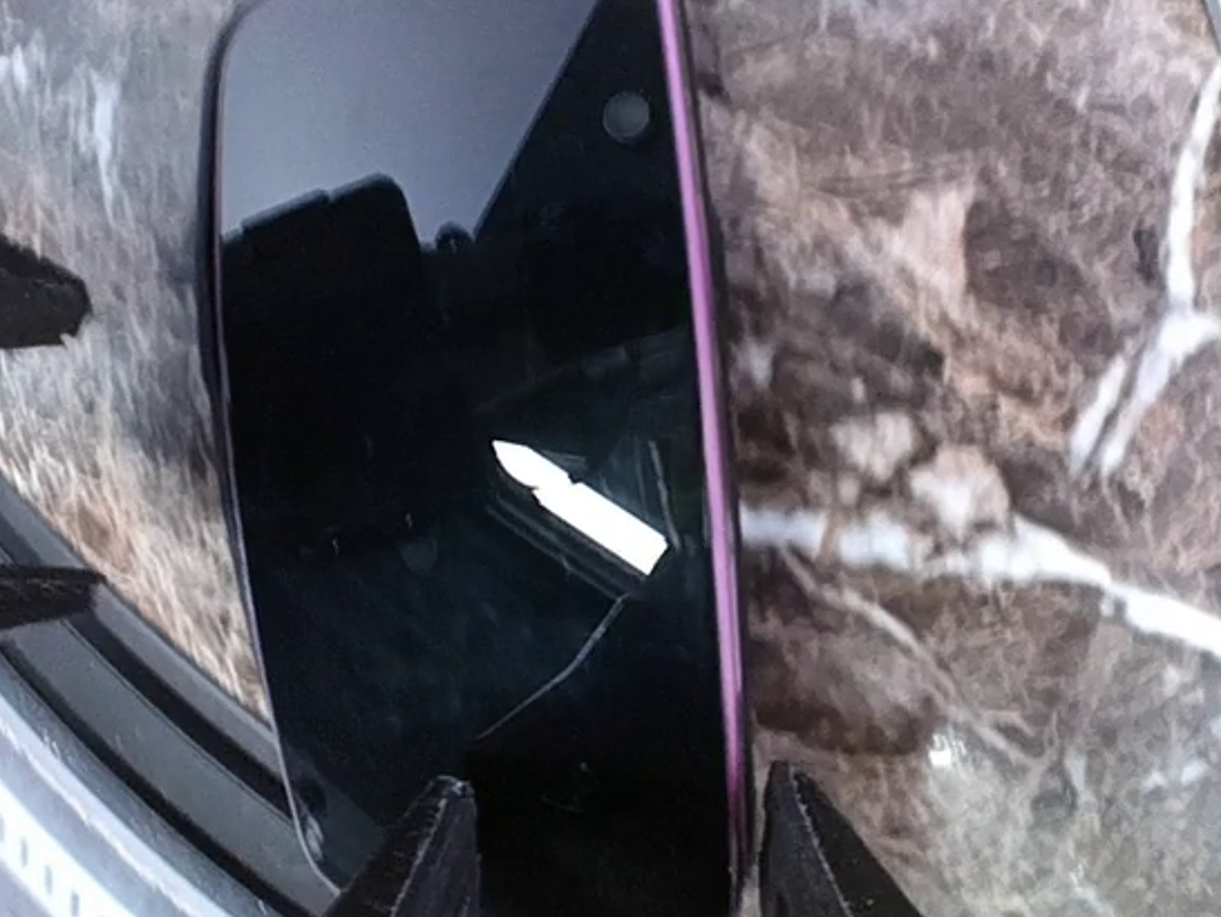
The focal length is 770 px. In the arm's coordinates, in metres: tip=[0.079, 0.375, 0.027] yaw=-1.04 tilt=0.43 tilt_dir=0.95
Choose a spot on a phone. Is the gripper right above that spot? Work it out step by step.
Phone: at (461, 401)
Where the gripper would land: (621, 813)
Gap right in the image ≈ -0.019 m
Gap up in the image ≈ 0.055 m
Image right, in the arm's axes = (cos(yaw), sin(yaw)) = (cos(-1.04), sin(-1.04)) = (0.506, -0.862)
Image up, in the arm's axes = (-sin(yaw), cos(yaw)) = (0.862, 0.506)
Move = gap right * image right + gap up * image up = -0.019 * (0.506, -0.862) + 0.055 * (0.862, 0.506) = (0.038, 0.044) m
Goal = tip + move = (0.079, 0.375) + (0.038, 0.044) = (0.117, 0.419) m
Distance to move = sqrt(0.038^2 + 0.044^2) = 0.058 m
Lined up (within 0.02 m)? 0.058 >= 0.02, so no
